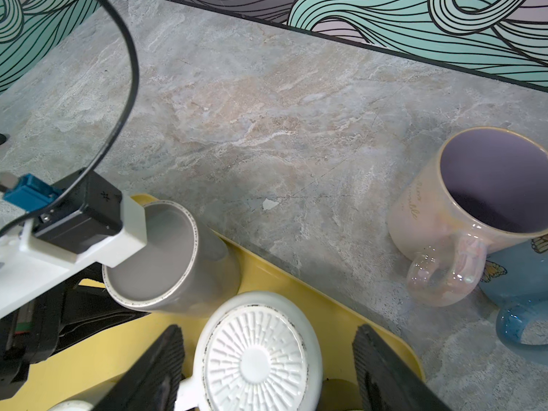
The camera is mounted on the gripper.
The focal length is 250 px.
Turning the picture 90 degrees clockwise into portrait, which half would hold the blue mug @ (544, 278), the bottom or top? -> bottom
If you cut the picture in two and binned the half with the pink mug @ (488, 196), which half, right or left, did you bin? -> right
